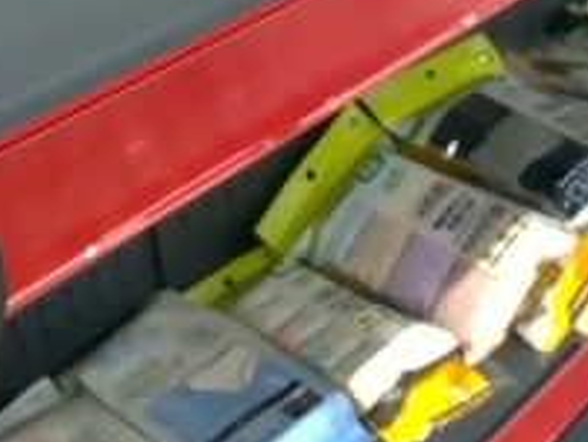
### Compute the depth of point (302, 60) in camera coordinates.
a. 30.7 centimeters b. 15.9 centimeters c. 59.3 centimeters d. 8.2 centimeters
a

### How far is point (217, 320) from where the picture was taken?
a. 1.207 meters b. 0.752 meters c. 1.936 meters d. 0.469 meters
b

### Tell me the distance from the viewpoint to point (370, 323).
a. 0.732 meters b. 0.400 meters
a

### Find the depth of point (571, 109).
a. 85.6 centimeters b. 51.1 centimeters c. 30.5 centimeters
a

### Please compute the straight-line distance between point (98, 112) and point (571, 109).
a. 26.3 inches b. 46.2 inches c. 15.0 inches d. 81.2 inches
a

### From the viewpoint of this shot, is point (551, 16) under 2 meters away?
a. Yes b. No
a

